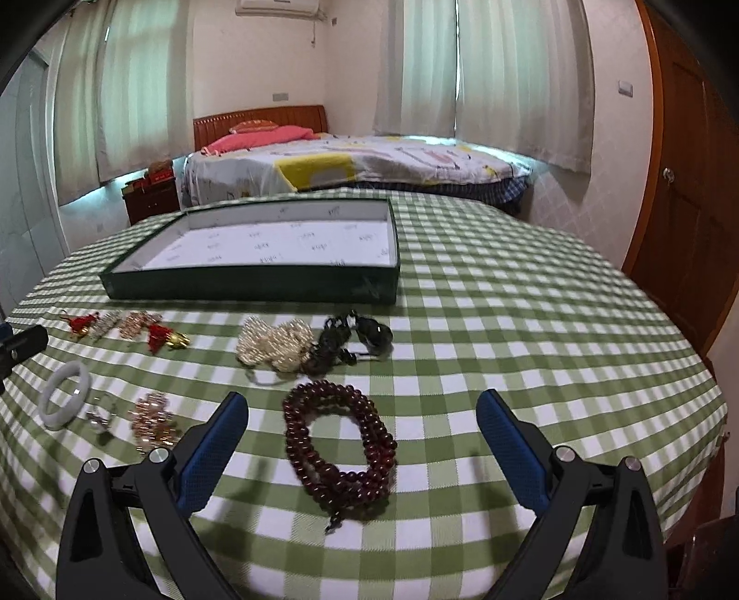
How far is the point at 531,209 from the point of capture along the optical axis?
138.2cm

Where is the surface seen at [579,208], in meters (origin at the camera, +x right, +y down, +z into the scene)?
(1.227, -0.604, 1.138)

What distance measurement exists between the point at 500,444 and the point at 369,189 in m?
0.778

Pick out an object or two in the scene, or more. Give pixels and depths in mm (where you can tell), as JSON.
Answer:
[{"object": "empty green tray", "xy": [250, 286], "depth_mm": 221}, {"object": "coiled dark-red bead bracelet", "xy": [340, 450]}]

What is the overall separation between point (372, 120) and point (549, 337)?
2528 millimetres

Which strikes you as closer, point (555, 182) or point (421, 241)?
point (421, 241)

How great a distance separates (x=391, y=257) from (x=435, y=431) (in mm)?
181

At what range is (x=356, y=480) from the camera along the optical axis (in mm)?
104

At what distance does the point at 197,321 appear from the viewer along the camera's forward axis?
0.692 feet

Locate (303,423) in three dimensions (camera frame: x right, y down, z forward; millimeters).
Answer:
(-28, 54, 134)

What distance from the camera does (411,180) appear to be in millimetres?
831

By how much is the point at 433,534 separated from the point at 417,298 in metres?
0.181

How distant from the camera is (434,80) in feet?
4.426

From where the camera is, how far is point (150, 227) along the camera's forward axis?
45.8 cm

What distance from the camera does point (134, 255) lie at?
0.279 metres

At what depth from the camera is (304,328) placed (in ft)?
0.605

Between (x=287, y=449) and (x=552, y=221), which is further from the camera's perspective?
(x=552, y=221)

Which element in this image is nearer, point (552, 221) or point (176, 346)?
point (176, 346)
